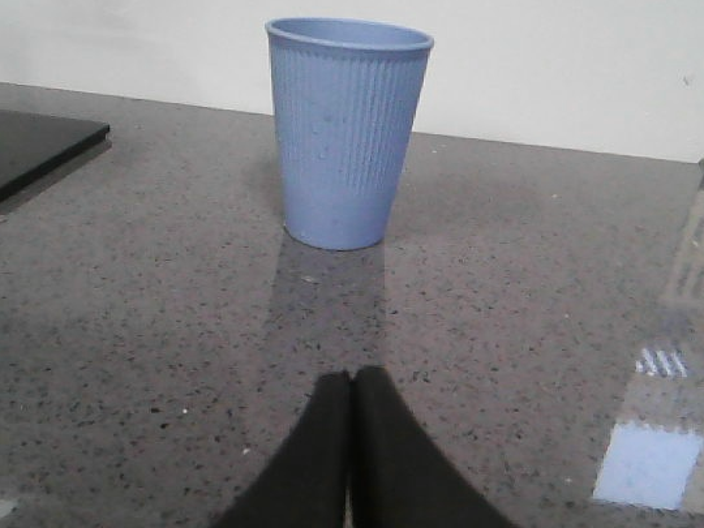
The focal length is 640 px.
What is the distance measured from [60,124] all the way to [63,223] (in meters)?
0.151

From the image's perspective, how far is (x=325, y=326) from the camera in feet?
0.898

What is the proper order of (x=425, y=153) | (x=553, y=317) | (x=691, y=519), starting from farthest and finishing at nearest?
(x=425, y=153)
(x=553, y=317)
(x=691, y=519)

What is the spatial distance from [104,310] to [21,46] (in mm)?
403

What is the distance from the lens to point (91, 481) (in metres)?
0.192

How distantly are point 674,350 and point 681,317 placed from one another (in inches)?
1.26

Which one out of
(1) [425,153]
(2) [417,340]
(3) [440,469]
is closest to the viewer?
(3) [440,469]

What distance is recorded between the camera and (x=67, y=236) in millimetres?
328

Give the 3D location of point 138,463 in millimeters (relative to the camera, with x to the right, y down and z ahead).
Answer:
(-65, 61, 200)

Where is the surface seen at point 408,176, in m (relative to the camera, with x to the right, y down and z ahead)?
(0.040, -0.062, 0.448)

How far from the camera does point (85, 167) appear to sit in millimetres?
416

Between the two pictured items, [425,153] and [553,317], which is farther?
[425,153]

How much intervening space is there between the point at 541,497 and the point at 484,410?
0.040 metres

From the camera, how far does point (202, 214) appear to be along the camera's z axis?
36.5 centimetres

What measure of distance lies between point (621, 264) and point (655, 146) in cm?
22.8

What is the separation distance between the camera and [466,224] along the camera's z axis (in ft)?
1.260

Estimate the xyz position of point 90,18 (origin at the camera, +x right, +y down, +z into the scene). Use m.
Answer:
(-0.221, -0.208, 0.541)

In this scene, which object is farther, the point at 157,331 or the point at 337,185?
the point at 337,185

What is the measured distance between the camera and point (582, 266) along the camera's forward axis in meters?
0.347

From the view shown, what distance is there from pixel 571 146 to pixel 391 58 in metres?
0.312

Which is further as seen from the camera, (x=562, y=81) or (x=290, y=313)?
(x=562, y=81)

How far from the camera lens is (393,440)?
88 millimetres

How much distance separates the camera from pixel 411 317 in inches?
11.26
